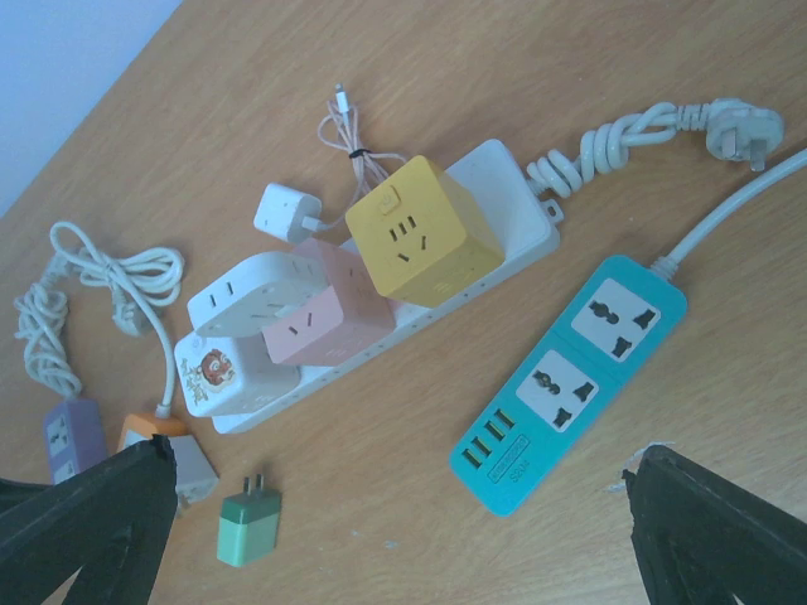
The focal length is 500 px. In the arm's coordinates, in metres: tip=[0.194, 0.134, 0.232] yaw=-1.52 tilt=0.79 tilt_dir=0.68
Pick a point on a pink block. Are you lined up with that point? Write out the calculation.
Pink block: pixel (348, 315)
Going straight down, the gripper lands at: (592, 412)
Gap right in the picture: about -0.118 m
Gap up in the picture: about 0.053 m
Picture right, in the arm's axes = (cos(yaw), sin(yaw)) = (cos(-1.52), sin(-1.52)) = (0.051, -0.999)
Picture up, in the arm's axes = (-sin(yaw), cos(yaw)) = (0.999, 0.051)
Move = gap right * picture right + gap up * picture up = -0.118 * (0.051, -0.999) + 0.053 * (0.999, 0.051) = (0.047, 0.121) m
Goal = tip + move = (0.194, 0.134) + (0.047, 0.121) = (0.241, 0.255) m
Length of the move = sqrt(0.047^2 + 0.121^2) = 0.130 m
Lined up (within 0.02 m)? 0.130 >= 0.02, so no
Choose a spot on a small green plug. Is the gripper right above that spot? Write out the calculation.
Small green plug: pixel (247, 522)
Going straight down, the gripper lands at: (592, 412)
Gap right in the picture: about -0.240 m
Gap up in the picture: about -0.085 m
Picture right, in the arm's axes = (cos(yaw), sin(yaw)) = (cos(-1.52), sin(-1.52)) = (0.051, -0.999)
Picture up, in the arm's axes = (-sin(yaw), cos(yaw)) = (0.999, 0.051)
Move = gap right * picture right + gap up * picture up = -0.240 * (0.051, -0.999) + (-0.085) * (0.999, 0.051) = (-0.097, 0.235) m
Goal = tip + move = (0.194, 0.134) + (-0.097, 0.235) = (0.097, 0.369) m
Length of the move = sqrt((-0.097)^2 + 0.235^2) = 0.254 m
Lined up (within 0.02 m)? 0.254 >= 0.02, so no
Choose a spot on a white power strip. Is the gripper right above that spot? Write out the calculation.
White power strip: pixel (522, 221)
Going straight down, the gripper lands at: (592, 412)
Gap right in the picture: about -0.033 m
Gap up in the picture: about 0.110 m
Picture right, in the arm's axes = (cos(yaw), sin(yaw)) = (cos(-1.52), sin(-1.52)) = (0.051, -0.999)
Picture up, in the arm's axes = (-sin(yaw), cos(yaw)) = (0.999, 0.051)
Move = gap right * picture right + gap up * picture up = -0.033 * (0.051, -0.999) + 0.110 * (0.999, 0.051) = (0.108, 0.039) m
Goal = tip + move = (0.194, 0.134) + (0.108, 0.039) = (0.302, 0.173) m
Length of the move = sqrt(0.108^2 + 0.039^2) = 0.115 m
Lined up (within 0.02 m)? 0.115 >= 0.02, so no
